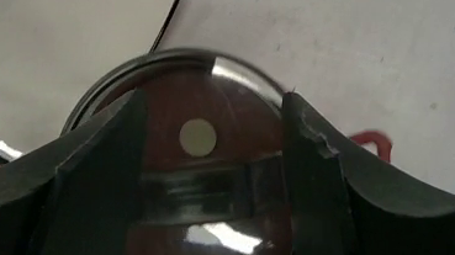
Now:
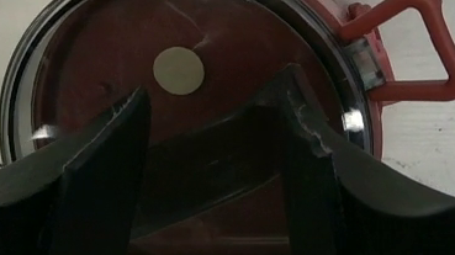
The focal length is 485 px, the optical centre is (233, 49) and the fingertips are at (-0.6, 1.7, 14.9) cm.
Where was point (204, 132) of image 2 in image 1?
[210, 172]
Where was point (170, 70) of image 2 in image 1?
[192, 136]
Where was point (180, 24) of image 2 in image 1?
[206, 102]
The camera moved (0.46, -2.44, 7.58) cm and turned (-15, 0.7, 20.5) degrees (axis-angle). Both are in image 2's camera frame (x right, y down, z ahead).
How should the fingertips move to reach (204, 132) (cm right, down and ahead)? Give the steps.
Same point in image 1: (210, 172)
Lens distortion: small
Without the rotation = (210, 172) rotated by (15, -0.7, -20.5) degrees = (226, 46)
Parallax in y = 46 - 132 = -86 px
Pixels from centre = 46 - 49 = -3 px
Depth = (focal length * move down - pixels from centre * move ahead) / parallax = (485 * (-2.44) - (-3) * 7.58) / (-86) = (-1183.4 - (-22.74)) / (-86) = -1160.66 / (-86) = 13.5 cm
Right of the camera = (x - centre x) * depth / focal length = (204 - 233) * 13.5 / 485 = -0.8 cm
Down from the camera = (y - centre y) * depth / focal length = (132 - 49) * 13.5 / 485 = 2.3 cm
From the fingertips = (right, down, depth) - fingertips = (-0.8, 2.3, 13.5) - (-0.6, 1.7, 14.9) = (-0.2, 0.6, -1.4) cm
Would closing now pinch that exact spot? yes
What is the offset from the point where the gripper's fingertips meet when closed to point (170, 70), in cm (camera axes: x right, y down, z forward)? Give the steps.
Same point in image 1: (192, 136)
Lens distortion: small
Without the rotation = (192, 136) rotated by (15, -0.7, -20.5) degrees = (197, 20)
Parallax in y = 20 - 70 = -50 px
Pixels from centre = 20 - 49 = -29 px
Depth = (focal length * move down - pixels from centre * move ahead) / parallax = (485 * (-2.44) - (-29) * 7.58) / (-50) = (-1183.4 - (-219.82)) / (-50) = -963.58 / (-50) = 19.3 cm
Right of the camera = (x - centre x) * depth / focal length = (170 - 233) * 19.3 / 485 = -2.5 cm
Down from the camera = (y - centre y) * depth / focal length = (70 - 49) * 19.3 / 485 = 0.8 cm
From the fingertips = (right, down, depth) - fingertips = (-2.5, 0.8, 19.3) - (-0.6, 1.7, 14.9) = (-1.9, -0.9, 4.4) cm
Would closing now pinch that exact spot? no
